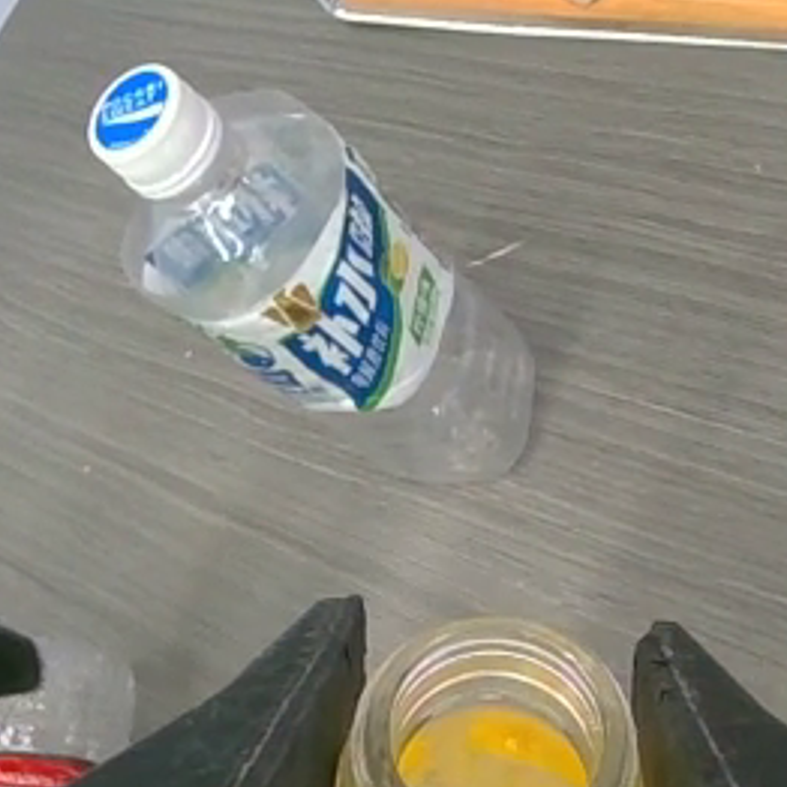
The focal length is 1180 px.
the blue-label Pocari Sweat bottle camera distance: 32.3 cm
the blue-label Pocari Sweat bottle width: 6.7 cm
